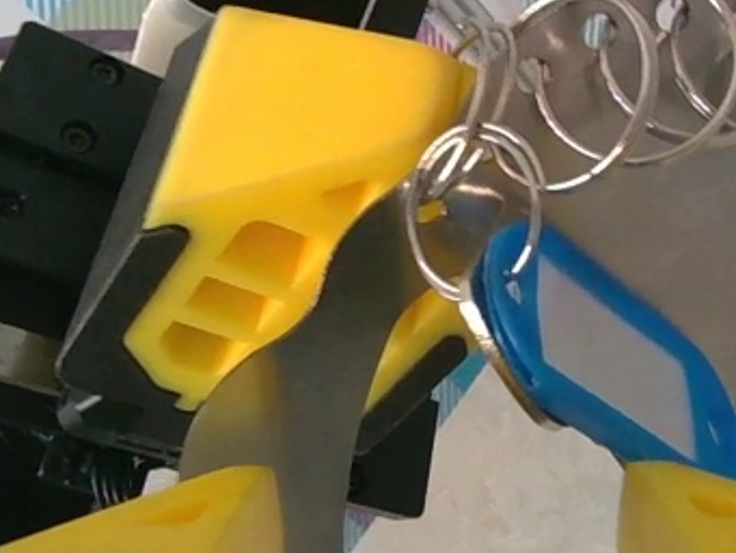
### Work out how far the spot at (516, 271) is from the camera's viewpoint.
3.5 inches

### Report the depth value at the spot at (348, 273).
4.1 inches

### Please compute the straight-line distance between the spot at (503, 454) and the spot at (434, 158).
27.4 inches

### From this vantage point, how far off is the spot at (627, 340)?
3.8 inches

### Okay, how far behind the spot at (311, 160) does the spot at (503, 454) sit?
26.0 inches

